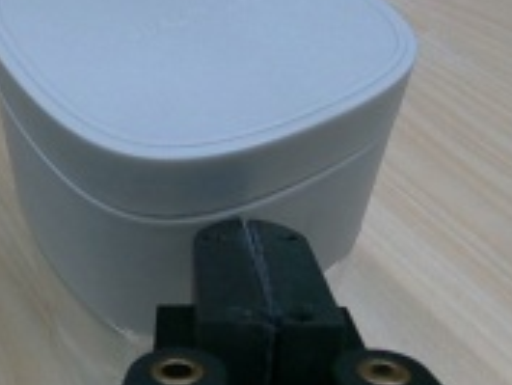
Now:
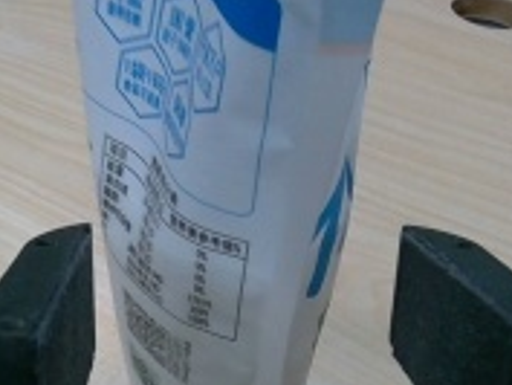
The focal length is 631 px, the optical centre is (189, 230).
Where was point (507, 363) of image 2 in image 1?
on the gripper
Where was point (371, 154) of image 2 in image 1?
out of view
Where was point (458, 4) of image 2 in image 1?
out of view
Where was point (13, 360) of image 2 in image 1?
on the gripper
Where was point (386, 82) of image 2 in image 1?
out of view
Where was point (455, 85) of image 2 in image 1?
out of view
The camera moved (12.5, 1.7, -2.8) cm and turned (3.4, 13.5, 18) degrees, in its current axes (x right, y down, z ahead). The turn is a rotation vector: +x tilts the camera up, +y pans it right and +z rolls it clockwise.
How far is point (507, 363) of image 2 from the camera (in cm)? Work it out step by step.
Match in image 1: it moves with the camera, so can't triangulate
Estimated depth ≈ 7.3 cm
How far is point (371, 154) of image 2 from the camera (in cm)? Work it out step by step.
Match in image 1: out of view, so can't triangulate
Estimated depth ≈ 29.8 cm
